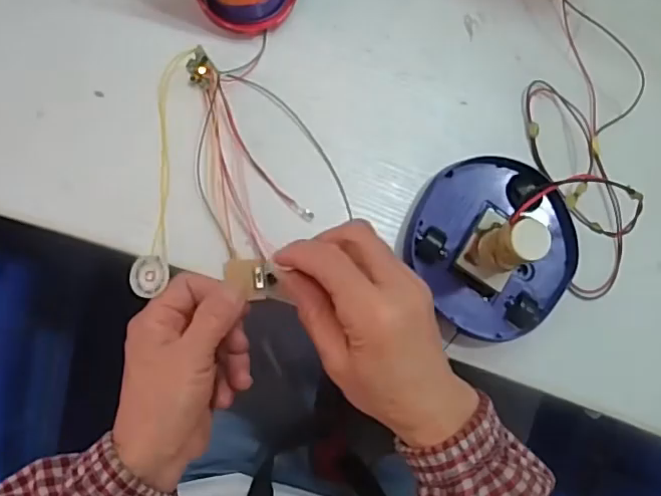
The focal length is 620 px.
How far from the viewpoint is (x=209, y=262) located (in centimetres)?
36.8

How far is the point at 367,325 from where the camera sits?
302 mm

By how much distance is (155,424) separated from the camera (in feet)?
1.026

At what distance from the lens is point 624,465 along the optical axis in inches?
28.96

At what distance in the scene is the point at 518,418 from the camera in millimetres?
629

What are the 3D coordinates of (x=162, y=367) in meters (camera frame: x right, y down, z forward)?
(-0.091, 0.065, 0.324)

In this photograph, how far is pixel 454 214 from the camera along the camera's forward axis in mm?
378

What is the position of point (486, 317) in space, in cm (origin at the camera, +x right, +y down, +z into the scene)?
(9.7, 4.0, 37.3)

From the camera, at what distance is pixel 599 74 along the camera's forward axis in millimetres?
423

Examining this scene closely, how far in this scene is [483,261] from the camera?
1.195 feet

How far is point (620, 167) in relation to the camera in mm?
419

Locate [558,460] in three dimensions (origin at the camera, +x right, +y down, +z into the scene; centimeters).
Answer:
(33.4, 28.5, 80.4)
